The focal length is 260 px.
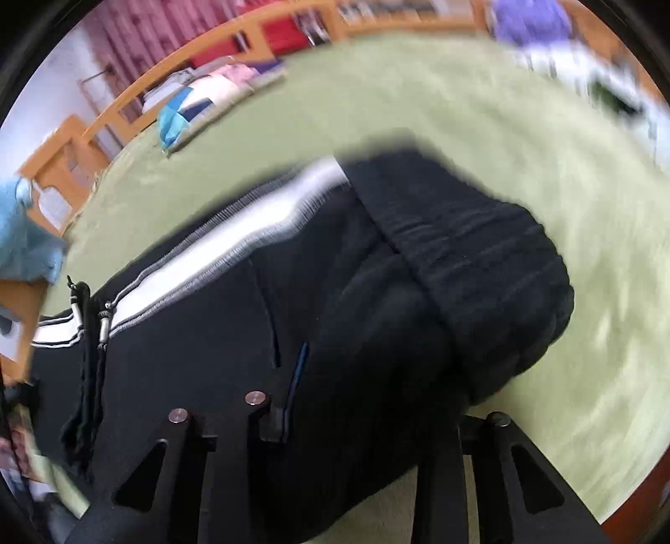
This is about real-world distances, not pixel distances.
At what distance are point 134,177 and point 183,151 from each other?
214mm

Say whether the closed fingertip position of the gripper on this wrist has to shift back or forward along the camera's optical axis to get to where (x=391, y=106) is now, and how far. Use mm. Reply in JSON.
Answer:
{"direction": "forward", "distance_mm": 155}

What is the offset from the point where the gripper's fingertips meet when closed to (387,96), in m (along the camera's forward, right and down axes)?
(0.176, 0.069, -0.318)

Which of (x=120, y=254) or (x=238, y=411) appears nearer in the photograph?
(x=238, y=411)

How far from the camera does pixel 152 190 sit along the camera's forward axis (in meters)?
0.351

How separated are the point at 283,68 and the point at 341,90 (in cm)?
25.8

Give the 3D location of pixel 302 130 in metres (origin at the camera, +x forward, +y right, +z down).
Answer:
(0.293, -0.049, -0.202)

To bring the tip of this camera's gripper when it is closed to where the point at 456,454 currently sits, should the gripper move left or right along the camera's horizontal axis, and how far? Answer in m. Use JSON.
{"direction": "right", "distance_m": 0.030}

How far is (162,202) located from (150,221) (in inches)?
1.41

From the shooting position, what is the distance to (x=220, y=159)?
12.43 inches

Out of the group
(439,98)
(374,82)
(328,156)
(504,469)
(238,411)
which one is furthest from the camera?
(374,82)

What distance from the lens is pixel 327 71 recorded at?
1.475 feet

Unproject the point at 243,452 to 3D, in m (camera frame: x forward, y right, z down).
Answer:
(0.054, -0.026, 0.044)

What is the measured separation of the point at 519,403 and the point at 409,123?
293 millimetres

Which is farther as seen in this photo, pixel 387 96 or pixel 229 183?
pixel 387 96

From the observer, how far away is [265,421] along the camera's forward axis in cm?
7.4

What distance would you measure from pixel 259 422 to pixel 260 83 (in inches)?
26.23

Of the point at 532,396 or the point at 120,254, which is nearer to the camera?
the point at 532,396

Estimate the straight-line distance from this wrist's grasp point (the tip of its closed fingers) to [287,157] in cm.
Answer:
23.4

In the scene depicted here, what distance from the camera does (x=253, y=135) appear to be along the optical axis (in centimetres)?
32.7

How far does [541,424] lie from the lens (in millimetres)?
92

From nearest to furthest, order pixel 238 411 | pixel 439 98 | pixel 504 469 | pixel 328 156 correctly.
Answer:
pixel 504 469
pixel 238 411
pixel 328 156
pixel 439 98

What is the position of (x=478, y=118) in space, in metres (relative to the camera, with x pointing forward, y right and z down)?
(0.233, 0.169, -0.203)

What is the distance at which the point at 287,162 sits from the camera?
0.848ft

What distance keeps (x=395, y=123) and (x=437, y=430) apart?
0.303 meters

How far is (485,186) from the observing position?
177 millimetres

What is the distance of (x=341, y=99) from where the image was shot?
12.92 inches
